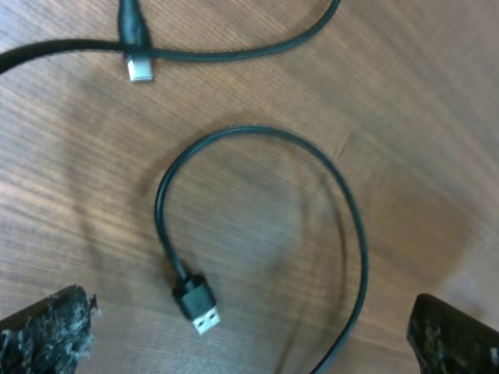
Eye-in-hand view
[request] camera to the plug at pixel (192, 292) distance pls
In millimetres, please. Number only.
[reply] 141
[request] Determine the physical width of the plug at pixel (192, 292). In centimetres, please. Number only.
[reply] 1.5
